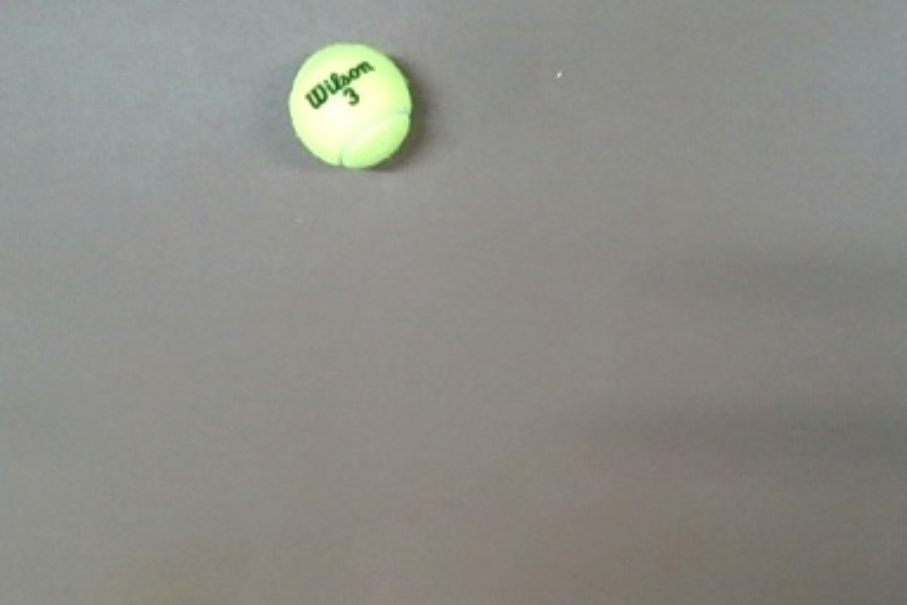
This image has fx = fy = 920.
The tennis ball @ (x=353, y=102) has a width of 7 centimeters.
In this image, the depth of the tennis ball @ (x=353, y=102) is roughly 50 centimeters.
